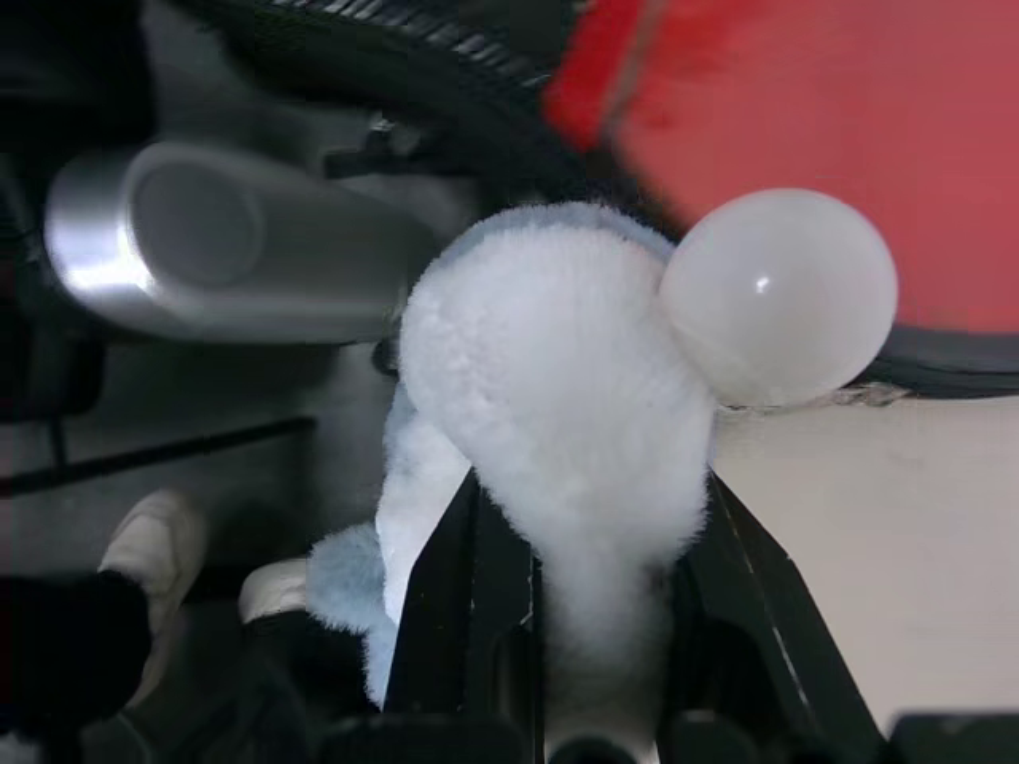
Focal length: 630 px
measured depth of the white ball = 6.3 centimeters
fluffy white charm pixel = x=558, y=398
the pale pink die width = not in frame
